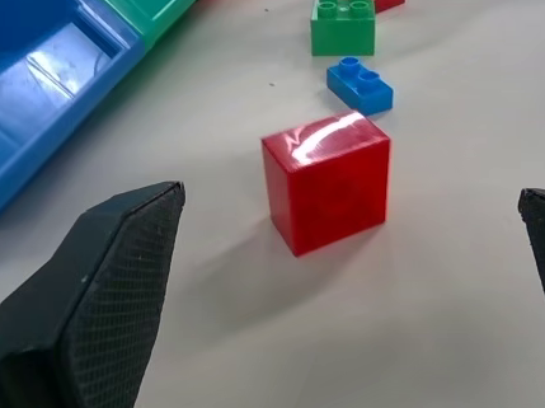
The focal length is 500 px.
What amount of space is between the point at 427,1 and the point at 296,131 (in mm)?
210

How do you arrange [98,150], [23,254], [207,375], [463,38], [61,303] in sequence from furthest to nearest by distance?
[463,38]
[98,150]
[23,254]
[207,375]
[61,303]

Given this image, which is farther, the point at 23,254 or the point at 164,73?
the point at 164,73

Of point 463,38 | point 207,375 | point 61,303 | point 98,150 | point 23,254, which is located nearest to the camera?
point 61,303

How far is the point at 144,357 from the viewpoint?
0.082 meters

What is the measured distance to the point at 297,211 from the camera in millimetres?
144

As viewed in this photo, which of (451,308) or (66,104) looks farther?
(66,104)

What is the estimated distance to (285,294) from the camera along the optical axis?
5.72 inches

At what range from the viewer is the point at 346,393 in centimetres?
11.9

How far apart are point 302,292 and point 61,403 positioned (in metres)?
0.089

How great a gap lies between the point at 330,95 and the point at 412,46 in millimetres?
67

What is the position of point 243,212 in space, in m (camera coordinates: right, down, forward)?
(-0.010, 0.003, 0.172)

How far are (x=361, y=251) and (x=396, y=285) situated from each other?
0.017 m

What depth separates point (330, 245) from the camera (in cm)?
15.7

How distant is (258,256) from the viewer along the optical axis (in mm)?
158

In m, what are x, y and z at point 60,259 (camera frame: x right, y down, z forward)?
(-0.028, 0.007, 0.070)

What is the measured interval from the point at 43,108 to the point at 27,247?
0.149 feet

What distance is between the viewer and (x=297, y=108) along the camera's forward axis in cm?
22.3

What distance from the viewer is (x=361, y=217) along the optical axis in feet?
0.512

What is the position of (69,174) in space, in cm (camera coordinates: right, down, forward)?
(-7.8, -1.2, 19.9)

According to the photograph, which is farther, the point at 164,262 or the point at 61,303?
the point at 164,262

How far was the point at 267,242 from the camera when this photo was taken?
162 millimetres

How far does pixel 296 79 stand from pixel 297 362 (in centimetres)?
15.5
